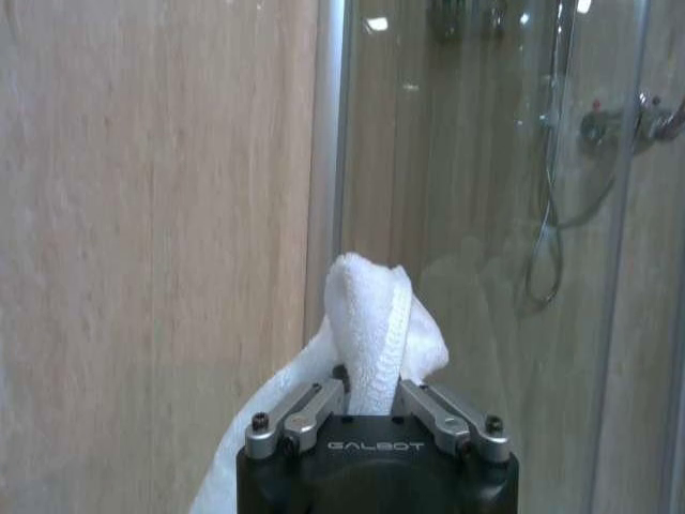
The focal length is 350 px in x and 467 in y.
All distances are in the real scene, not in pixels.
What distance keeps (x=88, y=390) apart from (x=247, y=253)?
0.18 meters

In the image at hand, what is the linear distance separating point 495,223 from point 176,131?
380 mm

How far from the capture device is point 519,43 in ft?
1.45

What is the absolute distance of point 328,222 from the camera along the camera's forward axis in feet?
1.73

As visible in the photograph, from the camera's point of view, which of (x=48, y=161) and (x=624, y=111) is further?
(x=624, y=111)

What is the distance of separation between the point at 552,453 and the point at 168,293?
1.565 feet

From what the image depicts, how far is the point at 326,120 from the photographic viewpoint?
1.677ft

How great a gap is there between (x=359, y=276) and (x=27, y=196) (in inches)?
8.31

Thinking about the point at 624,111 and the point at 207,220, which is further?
the point at 624,111

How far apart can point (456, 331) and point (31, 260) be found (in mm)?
436

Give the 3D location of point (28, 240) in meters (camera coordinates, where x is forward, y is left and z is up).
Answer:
(0.217, 0.202, 0.009)

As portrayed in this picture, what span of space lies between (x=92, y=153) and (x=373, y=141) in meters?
0.36

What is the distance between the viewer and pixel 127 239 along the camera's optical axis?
0.27 meters

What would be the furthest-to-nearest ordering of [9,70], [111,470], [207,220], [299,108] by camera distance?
[299,108], [207,220], [111,470], [9,70]

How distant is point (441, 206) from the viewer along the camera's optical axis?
49.1 cm

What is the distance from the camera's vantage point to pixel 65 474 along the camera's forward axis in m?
0.25

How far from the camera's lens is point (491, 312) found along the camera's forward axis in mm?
459

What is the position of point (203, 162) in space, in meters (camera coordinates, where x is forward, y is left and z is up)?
(0.333, 0.140, 0.070)

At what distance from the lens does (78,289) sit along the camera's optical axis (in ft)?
0.80

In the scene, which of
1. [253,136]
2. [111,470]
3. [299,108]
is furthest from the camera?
[299,108]

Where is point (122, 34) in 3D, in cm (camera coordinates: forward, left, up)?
(25.7, 16.9, 12.5)

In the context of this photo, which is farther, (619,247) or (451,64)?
(451,64)

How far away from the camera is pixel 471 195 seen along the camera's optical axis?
474 millimetres
